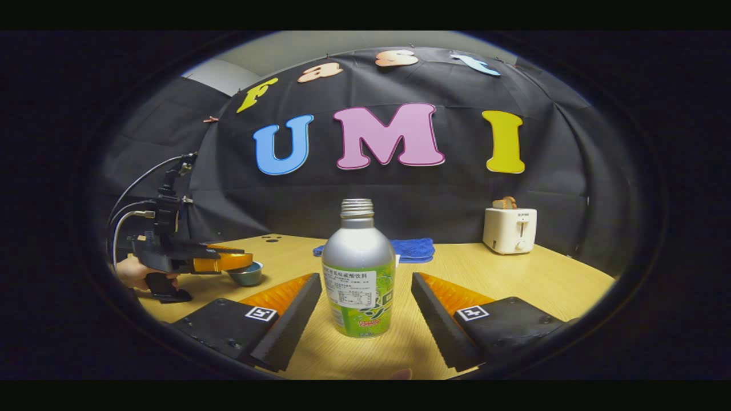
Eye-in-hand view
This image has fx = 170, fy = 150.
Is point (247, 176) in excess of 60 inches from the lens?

no

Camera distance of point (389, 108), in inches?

18.0 inches

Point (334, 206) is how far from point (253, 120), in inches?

26.0 inches

